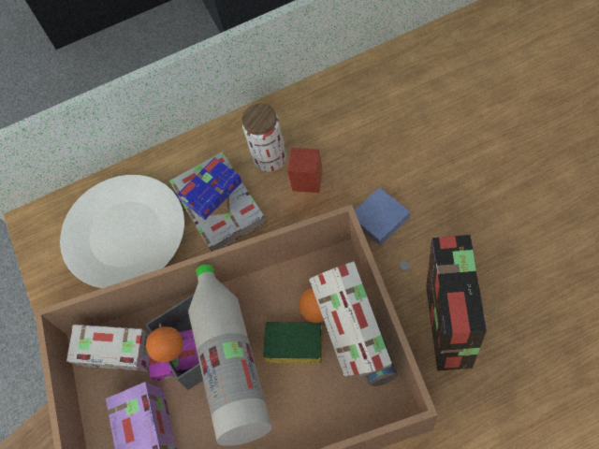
Work out how far the spot at column 269, row 152 is from the camera's viewpoint. Answer in metres. Round it. -> About 1.4 m
camera to the plate at column 122, row 230 distance pls
Answer in metres. Round it. -> About 1.5 m
depth of the box at column 350, row 320
Answer in metres. Round it. -> About 1.2 m
Say how much deeper the spot at column 277, row 241 sits than the spot at column 473, row 261. Answer in metres. Round it. -> About 0.2 m
What depth would a depth sensor at the camera report for the spot at column 372, row 292? Answer in metres. Round it. -> About 1.3 m
